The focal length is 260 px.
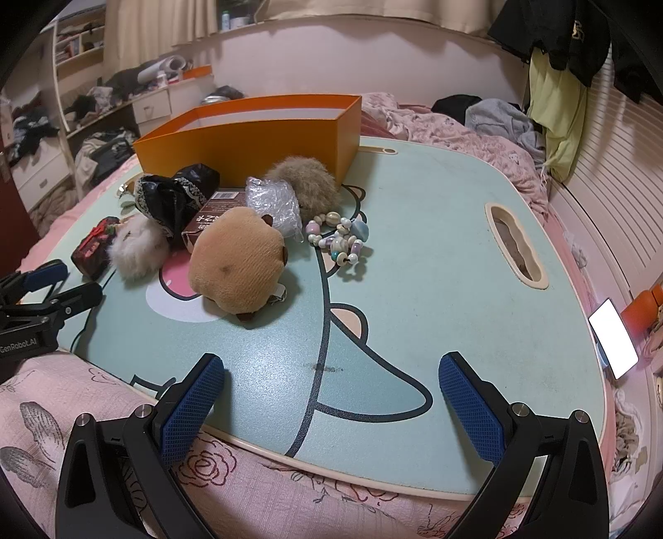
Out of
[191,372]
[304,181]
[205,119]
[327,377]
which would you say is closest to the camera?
[191,372]

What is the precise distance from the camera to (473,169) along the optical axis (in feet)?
0.977

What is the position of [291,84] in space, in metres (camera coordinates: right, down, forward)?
(-0.304, -1.033, 1.110)

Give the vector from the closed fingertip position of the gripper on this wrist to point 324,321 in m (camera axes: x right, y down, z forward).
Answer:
(-0.013, -0.007, 0.009)

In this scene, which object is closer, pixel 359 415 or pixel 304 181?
pixel 359 415

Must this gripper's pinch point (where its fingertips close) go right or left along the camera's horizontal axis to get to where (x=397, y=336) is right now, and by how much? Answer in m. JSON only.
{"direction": "right", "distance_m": 0.027}

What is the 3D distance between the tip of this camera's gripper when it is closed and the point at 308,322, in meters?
0.024

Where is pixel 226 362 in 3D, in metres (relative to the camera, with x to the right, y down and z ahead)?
(-0.063, 0.049, 0.116)

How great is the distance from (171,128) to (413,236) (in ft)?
1.128

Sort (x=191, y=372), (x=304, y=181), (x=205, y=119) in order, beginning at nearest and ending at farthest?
(x=191, y=372)
(x=304, y=181)
(x=205, y=119)

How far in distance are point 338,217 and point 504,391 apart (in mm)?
161

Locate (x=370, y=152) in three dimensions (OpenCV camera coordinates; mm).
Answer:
(32, -153, 306)

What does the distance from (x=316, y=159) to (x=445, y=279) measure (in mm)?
142

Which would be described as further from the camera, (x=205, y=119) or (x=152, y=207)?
(x=205, y=119)

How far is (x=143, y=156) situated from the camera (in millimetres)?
210

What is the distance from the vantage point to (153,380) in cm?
10.0

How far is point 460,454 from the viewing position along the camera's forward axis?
0.087 meters

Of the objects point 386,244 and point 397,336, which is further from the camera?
point 386,244

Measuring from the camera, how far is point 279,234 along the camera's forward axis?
0.445ft

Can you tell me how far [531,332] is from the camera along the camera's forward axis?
0.132 metres

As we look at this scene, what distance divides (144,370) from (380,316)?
0.146 meters

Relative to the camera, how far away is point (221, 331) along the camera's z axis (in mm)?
128

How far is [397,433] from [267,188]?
16.7 cm

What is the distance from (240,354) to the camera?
0.395 ft

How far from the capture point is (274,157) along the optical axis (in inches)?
7.96

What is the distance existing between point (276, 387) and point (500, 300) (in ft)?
0.500

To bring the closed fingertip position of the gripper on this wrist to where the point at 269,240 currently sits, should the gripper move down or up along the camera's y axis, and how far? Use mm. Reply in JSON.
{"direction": "up", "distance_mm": 52}
